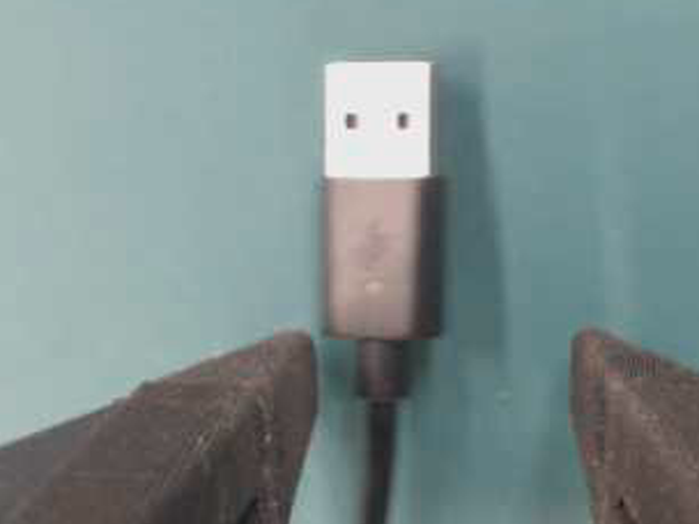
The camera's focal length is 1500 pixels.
USB (x, y):
column 380, row 196
lens-to-point at column 394, row 44 distance (centimetres):
16.5
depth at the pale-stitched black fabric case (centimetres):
no pale-stitched black fabric case in view
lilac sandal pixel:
not found
distance the point at column 336, row 293 to the point at column 31, row 256 (centimetres):
3.7
